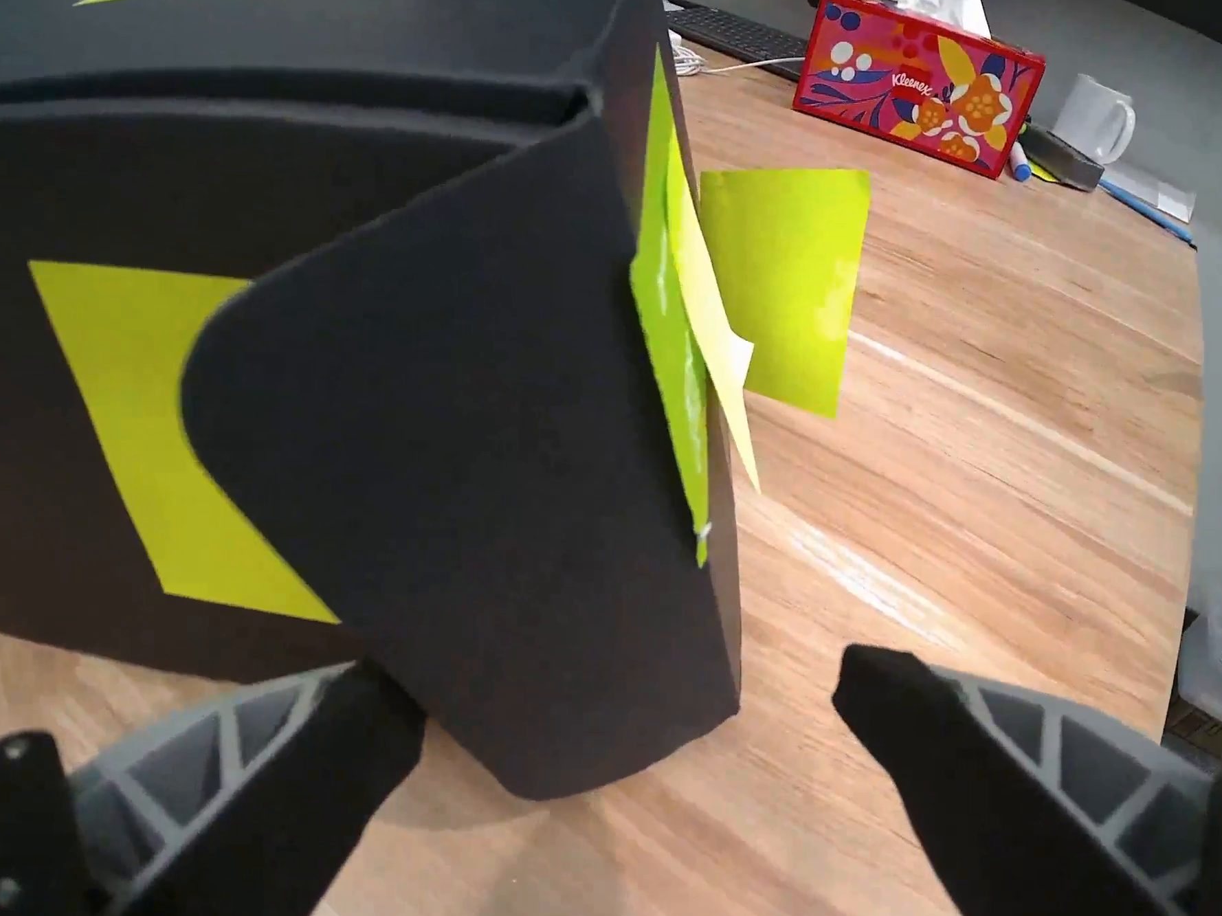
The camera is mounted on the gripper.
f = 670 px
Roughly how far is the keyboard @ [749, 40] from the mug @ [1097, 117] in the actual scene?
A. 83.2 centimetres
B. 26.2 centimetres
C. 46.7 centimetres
C. 46.7 centimetres
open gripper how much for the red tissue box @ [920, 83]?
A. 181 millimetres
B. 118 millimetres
B. 118 millimetres
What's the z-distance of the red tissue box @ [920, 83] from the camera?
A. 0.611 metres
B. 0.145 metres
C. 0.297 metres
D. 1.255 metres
A. 0.611 metres
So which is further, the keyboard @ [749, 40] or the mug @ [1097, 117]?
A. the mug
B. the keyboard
B. the keyboard
